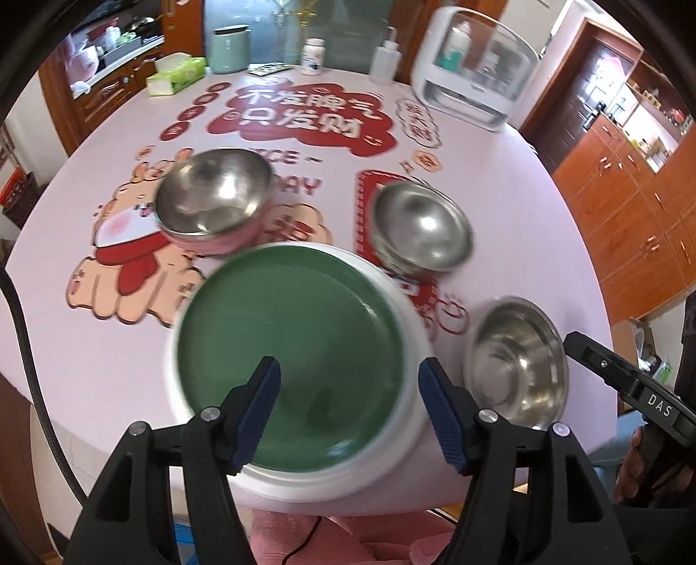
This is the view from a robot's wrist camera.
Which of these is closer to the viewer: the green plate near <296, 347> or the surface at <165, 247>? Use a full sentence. Of the surface at <165, 247> and the green plate near <296, 347>, the one nearer the lens is the green plate near <296, 347>.
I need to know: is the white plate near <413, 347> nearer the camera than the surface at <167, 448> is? no
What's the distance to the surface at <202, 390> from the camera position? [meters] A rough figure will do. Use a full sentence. In this image, the depth of the surface at <202, 390> is roughly 0.16 m.
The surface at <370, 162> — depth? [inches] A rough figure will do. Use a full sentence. In this image, the depth of the surface at <370, 162> is roughly 14 in.
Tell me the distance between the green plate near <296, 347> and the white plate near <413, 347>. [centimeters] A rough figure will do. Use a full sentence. A string stretched from the green plate near <296, 347> to the white plate near <413, 347> would measure 10 cm.
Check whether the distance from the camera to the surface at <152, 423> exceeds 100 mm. yes
